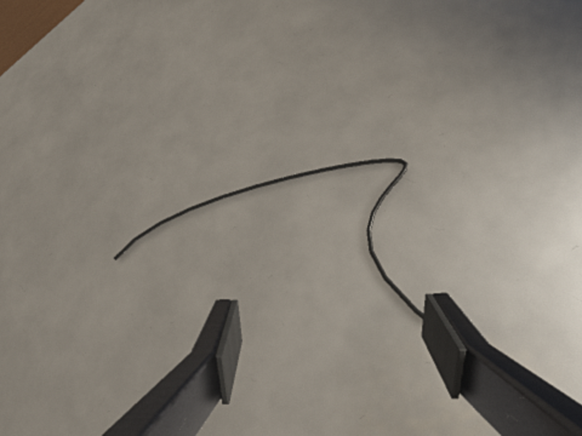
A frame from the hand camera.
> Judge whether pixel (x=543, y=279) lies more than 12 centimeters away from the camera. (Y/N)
Y.
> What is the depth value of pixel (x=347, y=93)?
Around 39.5 centimeters.
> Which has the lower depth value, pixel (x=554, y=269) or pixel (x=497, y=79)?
Pixel (x=554, y=269).
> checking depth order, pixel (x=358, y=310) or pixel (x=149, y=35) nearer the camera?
Pixel (x=358, y=310).
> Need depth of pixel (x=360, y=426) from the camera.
Around 29.1 centimeters.
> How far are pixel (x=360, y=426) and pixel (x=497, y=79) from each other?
Around 33.1 centimeters.
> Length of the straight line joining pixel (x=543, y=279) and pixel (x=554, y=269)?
Around 1.1 centimeters.
